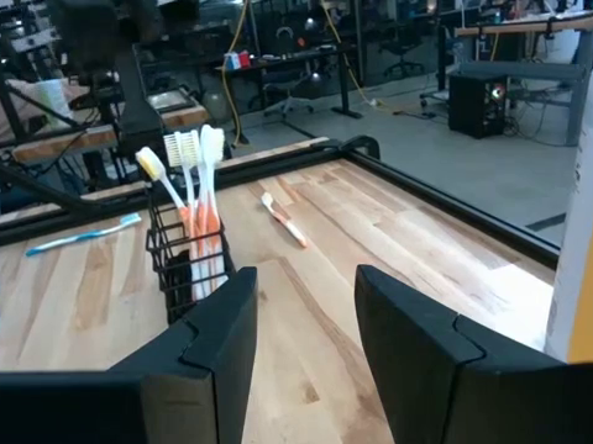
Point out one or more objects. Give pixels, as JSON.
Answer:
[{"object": "small black wire basket", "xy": [185, 274]}]

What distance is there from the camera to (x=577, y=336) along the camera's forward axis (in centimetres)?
26.3

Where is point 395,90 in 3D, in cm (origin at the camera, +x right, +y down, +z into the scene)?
(123.9, -165.5, 506.5)

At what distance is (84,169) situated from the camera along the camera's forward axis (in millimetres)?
1641

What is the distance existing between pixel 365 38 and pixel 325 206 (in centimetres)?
456.8

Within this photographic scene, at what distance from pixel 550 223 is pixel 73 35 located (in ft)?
7.251

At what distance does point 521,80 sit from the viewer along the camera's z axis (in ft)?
10.776

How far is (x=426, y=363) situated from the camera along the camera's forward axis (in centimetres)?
6.8

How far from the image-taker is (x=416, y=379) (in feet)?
0.237

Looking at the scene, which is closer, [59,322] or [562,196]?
[59,322]

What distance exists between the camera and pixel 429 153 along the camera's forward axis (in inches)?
122.51

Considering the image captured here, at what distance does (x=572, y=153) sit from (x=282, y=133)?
250.7 cm

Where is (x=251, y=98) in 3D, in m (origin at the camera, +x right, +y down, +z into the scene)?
(-0.525, -1.427, 4.556)

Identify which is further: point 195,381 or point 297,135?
point 297,135

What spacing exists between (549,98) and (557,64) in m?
0.440

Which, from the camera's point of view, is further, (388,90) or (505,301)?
(388,90)

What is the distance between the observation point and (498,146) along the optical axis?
3038 mm

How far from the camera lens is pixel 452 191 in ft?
8.092
